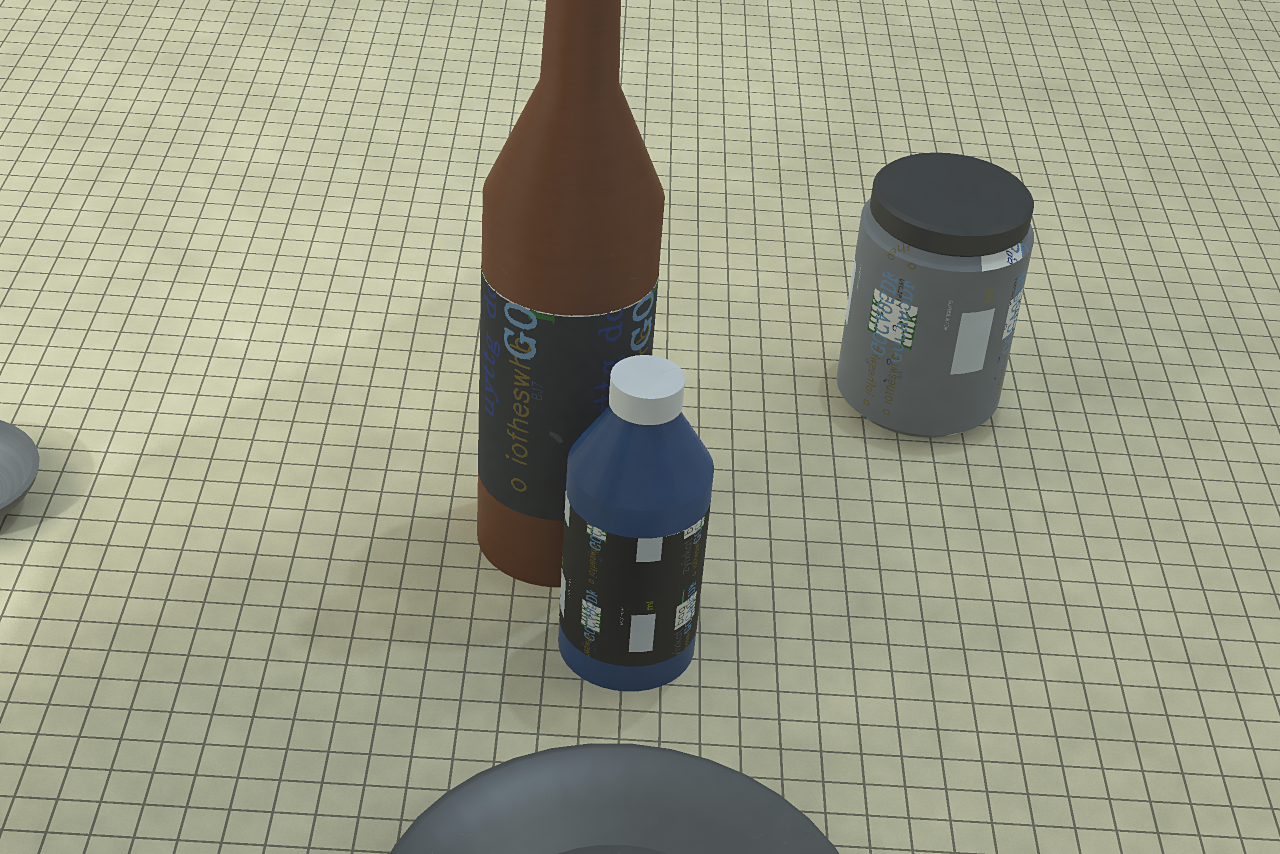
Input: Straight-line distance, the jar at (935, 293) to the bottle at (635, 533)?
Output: 23.8 cm
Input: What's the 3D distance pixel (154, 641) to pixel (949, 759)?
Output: 34.6 cm
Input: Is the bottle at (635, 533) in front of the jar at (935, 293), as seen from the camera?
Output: yes
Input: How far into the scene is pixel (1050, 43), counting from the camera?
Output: 138.5 cm
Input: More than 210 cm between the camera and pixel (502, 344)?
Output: no
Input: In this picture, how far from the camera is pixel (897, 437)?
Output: 99.9 cm
